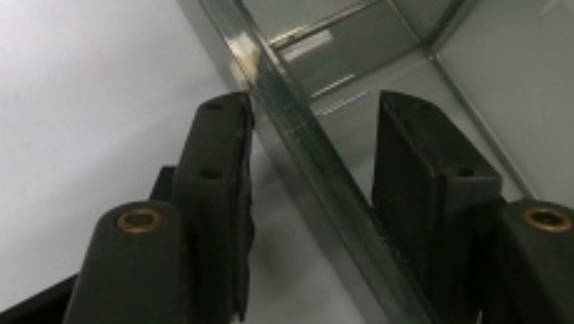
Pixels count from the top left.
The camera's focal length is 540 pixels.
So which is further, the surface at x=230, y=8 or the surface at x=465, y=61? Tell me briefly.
That's the surface at x=465, y=61.
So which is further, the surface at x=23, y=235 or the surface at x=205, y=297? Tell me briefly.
That's the surface at x=23, y=235.
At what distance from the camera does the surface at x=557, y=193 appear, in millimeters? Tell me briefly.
Approximately 114 mm.
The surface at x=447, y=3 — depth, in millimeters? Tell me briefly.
Somewhere near 104 mm.
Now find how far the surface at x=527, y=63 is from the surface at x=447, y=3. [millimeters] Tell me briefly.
The distance is about 19 mm.
